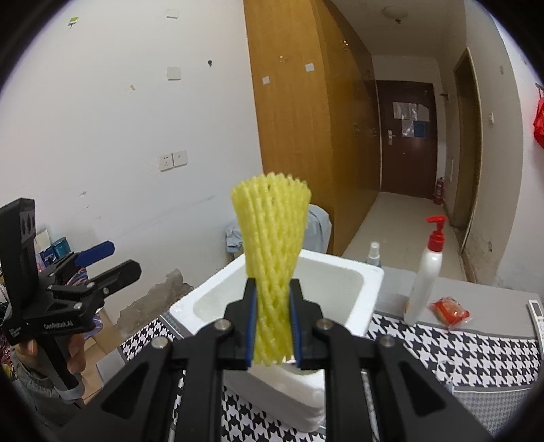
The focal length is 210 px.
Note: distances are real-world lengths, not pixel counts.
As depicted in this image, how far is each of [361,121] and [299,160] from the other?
41.35 inches

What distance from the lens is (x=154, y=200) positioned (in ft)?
3.190

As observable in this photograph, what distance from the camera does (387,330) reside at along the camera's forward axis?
29.7cm

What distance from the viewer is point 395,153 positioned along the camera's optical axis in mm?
2959

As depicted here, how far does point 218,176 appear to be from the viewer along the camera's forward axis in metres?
1.287

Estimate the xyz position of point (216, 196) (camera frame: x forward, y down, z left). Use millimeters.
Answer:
(1308, -230, 362)

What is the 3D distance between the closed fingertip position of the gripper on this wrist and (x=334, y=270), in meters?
0.134

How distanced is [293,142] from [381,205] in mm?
2069

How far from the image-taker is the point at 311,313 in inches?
3.38

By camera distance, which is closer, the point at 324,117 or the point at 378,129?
the point at 324,117

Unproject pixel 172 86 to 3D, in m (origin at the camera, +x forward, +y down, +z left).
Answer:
(0.860, -0.817, 0.561)

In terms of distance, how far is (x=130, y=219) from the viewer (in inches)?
34.40

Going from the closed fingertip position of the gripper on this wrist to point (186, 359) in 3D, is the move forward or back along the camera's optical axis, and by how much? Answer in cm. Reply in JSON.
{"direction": "back", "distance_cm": 6.9}

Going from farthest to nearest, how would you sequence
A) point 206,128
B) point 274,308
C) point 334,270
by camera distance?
point 206,128, point 334,270, point 274,308

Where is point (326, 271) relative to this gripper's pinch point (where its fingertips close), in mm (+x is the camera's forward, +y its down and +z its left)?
(119, 12, -66)

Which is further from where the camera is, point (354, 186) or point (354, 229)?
point (354, 229)

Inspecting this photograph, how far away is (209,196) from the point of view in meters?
1.268

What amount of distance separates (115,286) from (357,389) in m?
0.169

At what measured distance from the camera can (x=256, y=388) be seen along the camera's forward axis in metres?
0.139

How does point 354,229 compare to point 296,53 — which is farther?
point 354,229

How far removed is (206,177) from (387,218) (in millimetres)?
2227

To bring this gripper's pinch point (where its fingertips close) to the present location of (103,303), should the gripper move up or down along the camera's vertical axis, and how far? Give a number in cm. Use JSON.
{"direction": "down", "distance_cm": 1.8}

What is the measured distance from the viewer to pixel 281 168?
1540mm

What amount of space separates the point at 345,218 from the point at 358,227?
610mm

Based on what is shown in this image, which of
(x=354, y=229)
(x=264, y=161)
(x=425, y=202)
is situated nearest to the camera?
(x=264, y=161)

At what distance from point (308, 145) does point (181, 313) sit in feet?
4.470

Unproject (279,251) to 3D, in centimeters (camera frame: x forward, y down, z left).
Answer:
(10.8, 1.0, -0.4)
